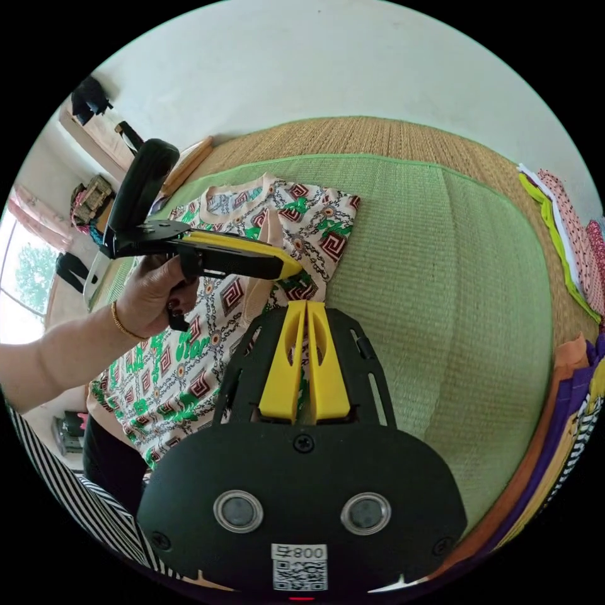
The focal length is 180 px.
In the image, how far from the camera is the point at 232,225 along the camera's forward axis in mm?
283

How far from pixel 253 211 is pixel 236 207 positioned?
5.5 centimetres

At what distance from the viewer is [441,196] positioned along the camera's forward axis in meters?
0.189

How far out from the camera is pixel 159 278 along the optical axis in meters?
0.117

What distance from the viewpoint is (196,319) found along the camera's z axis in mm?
243

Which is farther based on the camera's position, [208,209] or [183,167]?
[183,167]

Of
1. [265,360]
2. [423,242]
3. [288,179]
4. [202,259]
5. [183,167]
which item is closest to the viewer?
[265,360]

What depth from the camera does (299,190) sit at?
0.865ft

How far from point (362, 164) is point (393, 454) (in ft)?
1.218

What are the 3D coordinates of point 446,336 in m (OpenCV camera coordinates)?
(0.145, 0.030, 0.146)

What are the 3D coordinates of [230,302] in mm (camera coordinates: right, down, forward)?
(-103, -7, 233)

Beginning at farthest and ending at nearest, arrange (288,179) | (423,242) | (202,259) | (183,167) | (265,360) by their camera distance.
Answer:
(183,167), (288,179), (423,242), (202,259), (265,360)

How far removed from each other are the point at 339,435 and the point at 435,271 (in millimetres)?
200

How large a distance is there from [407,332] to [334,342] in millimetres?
115

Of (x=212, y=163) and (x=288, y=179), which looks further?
(x=212, y=163)

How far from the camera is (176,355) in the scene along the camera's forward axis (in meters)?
0.235

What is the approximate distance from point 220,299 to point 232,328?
0.054 m

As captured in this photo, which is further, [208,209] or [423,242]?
[208,209]

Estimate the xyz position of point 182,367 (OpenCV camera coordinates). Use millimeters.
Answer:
(-188, 92, 224)

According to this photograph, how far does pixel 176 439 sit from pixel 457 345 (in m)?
0.390

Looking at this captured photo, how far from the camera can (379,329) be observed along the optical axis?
16.9 centimetres

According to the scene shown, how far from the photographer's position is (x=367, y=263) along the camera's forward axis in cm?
19.3

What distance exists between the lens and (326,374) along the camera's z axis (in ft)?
0.238
